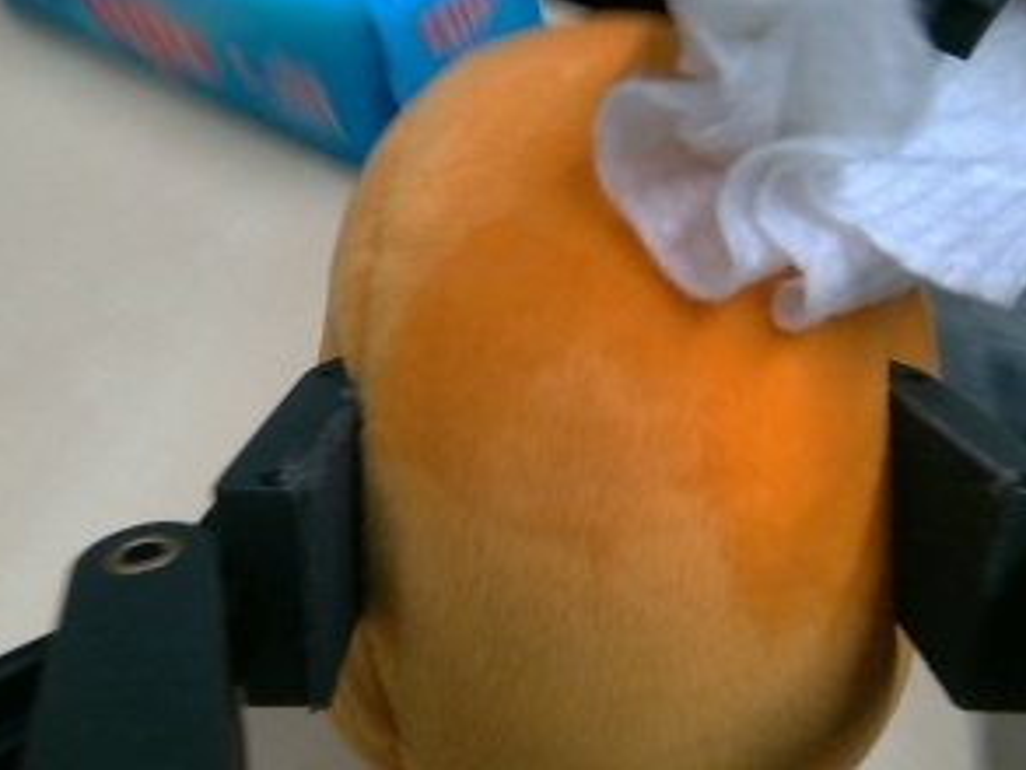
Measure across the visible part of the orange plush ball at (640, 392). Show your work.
Physical size: about 5.9 cm
Edges: (355, 392), (884, 392)
Apparent size = 884 - 355 = 529 px
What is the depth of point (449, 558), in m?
0.074
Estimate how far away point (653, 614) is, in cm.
6.9
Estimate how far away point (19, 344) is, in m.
0.214
